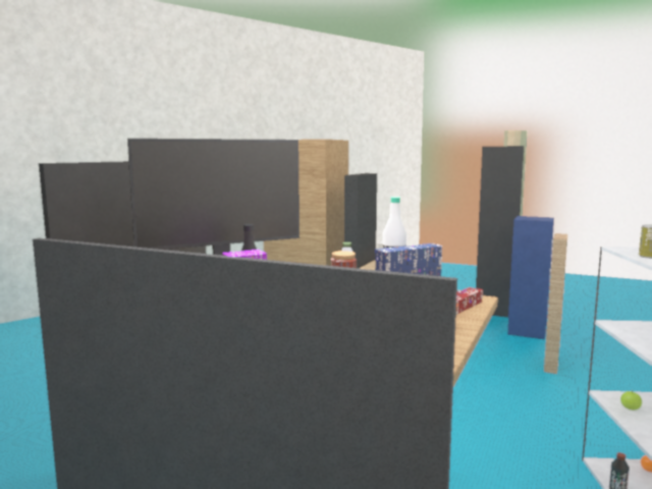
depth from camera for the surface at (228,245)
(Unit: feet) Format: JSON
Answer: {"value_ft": 5.7}
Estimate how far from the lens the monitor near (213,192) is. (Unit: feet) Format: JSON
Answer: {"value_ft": 5.5}
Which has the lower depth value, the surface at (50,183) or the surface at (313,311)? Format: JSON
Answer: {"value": "surface at (313,311)"}
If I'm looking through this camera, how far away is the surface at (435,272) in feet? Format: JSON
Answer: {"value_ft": 5.4}
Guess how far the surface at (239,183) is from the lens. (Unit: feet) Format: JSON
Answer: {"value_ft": 5.7}
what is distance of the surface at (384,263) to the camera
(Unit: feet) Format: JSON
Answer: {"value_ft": 5.1}
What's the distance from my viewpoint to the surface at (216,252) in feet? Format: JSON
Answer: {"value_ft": 5.7}
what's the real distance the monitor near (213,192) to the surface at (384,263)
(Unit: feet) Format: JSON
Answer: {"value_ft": 1.9}
